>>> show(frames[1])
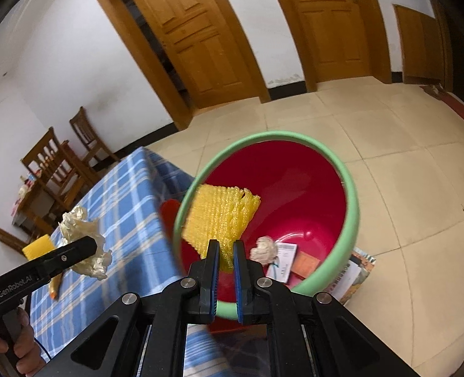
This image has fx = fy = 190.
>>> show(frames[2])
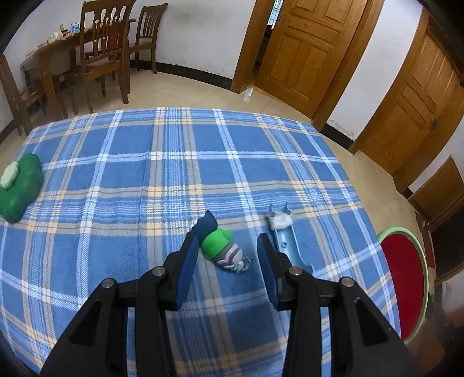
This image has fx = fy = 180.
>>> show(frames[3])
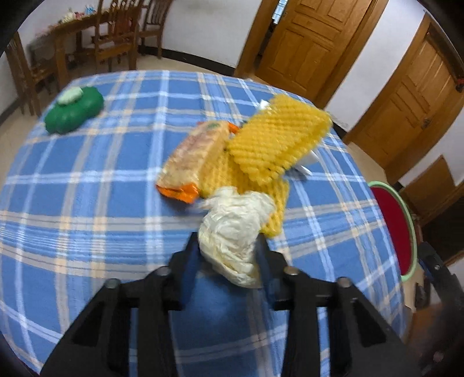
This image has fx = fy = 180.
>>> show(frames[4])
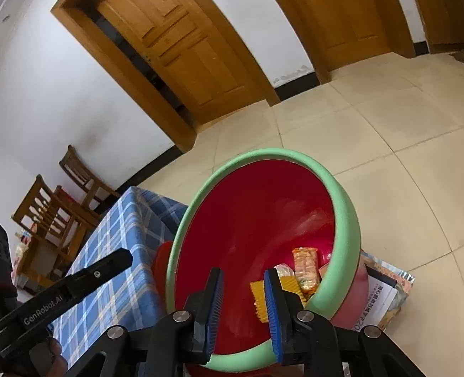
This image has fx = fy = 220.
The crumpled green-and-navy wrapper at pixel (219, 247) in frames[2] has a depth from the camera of 0.12 m.
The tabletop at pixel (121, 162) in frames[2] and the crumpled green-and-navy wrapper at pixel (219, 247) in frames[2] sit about 0.13 m from each other.
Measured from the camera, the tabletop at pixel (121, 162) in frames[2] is 0.16 m away.
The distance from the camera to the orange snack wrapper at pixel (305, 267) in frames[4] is 0.36 m.
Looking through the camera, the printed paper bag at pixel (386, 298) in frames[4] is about 0.26 m away.
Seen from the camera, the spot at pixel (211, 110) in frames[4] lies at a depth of 2.07 m.
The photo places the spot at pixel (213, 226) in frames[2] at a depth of 0.13 m.
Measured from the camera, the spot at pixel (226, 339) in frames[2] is 0.09 m away.
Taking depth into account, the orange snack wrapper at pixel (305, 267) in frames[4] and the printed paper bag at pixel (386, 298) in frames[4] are 0.16 m apart.
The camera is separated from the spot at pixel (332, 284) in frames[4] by 0.12 m.
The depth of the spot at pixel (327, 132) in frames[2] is 1.47 m.
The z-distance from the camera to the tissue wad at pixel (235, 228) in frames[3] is 0.10 m.
